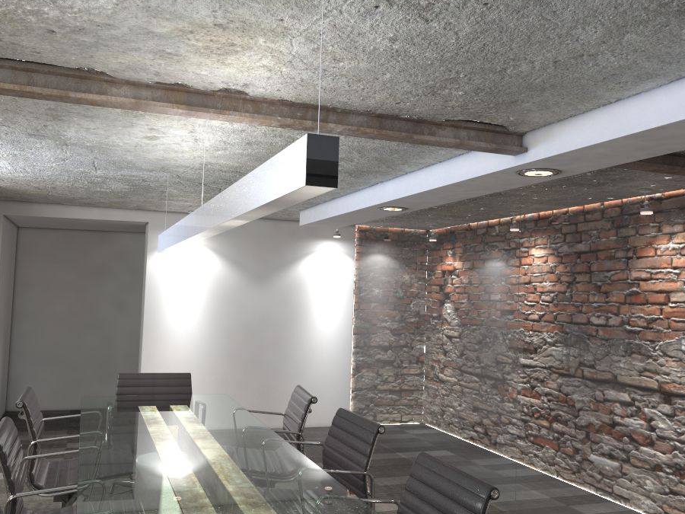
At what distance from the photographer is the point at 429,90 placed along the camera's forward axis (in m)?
2.45

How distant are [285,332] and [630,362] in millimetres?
4019

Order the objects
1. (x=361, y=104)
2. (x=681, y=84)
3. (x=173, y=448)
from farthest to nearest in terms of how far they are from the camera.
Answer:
1. (x=173, y=448)
2. (x=361, y=104)
3. (x=681, y=84)

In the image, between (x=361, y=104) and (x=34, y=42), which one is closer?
(x=34, y=42)

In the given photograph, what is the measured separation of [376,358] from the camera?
665 centimetres

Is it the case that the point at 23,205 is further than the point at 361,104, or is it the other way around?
the point at 23,205

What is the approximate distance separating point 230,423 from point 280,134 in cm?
151

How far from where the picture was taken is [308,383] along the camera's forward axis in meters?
7.08

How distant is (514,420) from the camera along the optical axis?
177 inches

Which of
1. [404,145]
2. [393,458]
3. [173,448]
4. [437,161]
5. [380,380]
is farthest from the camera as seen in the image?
[380,380]

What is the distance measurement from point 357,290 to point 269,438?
4073 mm

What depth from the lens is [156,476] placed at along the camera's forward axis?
2479mm

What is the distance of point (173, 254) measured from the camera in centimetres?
663

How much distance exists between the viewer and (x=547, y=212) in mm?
4292

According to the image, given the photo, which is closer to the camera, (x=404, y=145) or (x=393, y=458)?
(x=404, y=145)

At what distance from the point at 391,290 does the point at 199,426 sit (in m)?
3.25

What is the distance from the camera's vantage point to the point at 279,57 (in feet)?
7.06

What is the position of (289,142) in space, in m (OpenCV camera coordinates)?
(-0.27, -0.58, 3.37)

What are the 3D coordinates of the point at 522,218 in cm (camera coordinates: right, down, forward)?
(120, -26, 453)

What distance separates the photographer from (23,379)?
24.1 ft

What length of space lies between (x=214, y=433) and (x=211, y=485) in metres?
0.87

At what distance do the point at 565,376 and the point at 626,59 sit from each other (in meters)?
2.42

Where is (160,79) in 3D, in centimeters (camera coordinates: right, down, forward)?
(-66, -64, 241)
